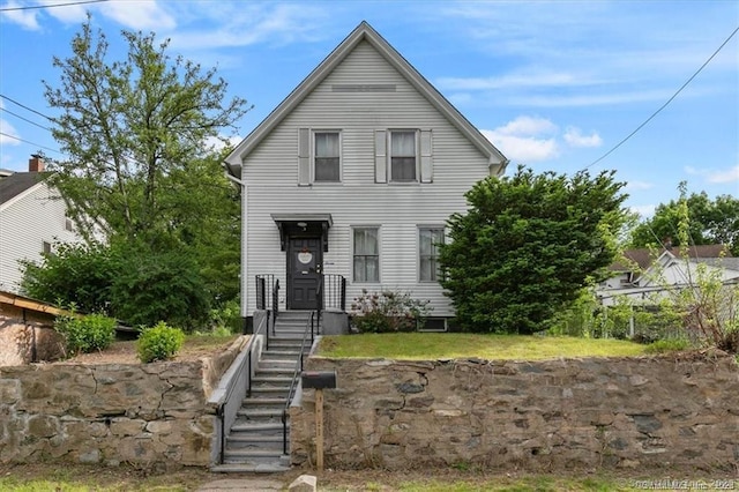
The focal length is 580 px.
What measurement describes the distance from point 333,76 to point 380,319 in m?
6.80

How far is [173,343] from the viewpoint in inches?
350

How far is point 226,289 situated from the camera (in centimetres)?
2131

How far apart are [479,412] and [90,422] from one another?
5.53 m

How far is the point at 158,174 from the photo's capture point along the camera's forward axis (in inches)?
760

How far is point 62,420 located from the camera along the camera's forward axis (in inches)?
327

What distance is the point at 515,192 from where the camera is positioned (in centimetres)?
1277

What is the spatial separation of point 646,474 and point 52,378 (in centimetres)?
846

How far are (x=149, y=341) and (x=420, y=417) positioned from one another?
4158 mm

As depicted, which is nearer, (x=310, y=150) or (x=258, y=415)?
(x=258, y=415)

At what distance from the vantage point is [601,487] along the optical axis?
7.34 meters

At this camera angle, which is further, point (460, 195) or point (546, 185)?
point (460, 195)

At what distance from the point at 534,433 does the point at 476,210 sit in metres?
6.37

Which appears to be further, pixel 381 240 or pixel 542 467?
pixel 381 240

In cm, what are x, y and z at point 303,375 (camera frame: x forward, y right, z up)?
(779, -89, -174)

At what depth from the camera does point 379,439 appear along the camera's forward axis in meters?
8.14

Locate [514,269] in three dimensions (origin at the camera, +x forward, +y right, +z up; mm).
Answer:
(12594, 3138, -513)

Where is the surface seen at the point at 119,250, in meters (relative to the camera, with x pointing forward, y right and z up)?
(14.73, -6.33, -0.10)

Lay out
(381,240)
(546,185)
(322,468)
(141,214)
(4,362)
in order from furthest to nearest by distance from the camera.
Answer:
(141,214) > (381,240) > (546,185) > (4,362) > (322,468)

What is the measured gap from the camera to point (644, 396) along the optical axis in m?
8.33

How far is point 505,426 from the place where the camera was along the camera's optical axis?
8203mm

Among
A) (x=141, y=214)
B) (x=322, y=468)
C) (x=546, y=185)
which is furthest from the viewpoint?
(x=141, y=214)

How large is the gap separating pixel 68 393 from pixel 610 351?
8.56 m
